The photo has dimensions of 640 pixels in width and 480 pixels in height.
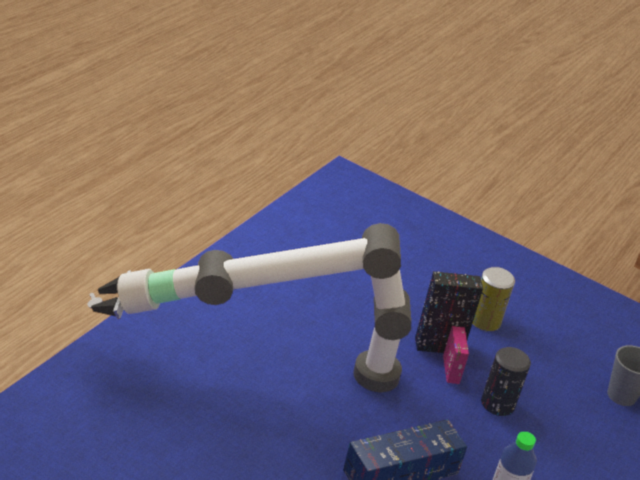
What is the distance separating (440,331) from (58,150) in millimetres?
2318

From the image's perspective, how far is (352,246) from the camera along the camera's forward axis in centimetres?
210.2

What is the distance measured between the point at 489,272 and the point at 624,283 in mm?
1919

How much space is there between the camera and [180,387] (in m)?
2.19

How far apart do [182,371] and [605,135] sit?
3232mm

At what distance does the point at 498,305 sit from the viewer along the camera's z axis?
95.17 inches

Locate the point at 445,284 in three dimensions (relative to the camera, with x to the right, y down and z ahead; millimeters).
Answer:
(237, 84, 2281)

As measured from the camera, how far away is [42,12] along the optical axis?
5102 mm

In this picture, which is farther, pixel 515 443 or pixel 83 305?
pixel 83 305

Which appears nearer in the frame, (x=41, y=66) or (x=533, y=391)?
(x=533, y=391)

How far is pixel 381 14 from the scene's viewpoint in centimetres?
562.4

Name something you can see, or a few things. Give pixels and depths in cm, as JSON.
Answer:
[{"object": "can", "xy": [505, 381], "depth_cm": 221.1}, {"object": "cup", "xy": [625, 376], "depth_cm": 229.7}]

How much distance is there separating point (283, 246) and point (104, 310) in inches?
21.28

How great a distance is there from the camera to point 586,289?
2.64 metres

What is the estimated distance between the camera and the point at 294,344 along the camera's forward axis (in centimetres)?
233.4

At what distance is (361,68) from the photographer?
5.16 meters

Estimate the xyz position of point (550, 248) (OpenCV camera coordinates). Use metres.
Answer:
(0.822, 0.030, 4.296)

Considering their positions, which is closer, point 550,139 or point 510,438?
point 510,438
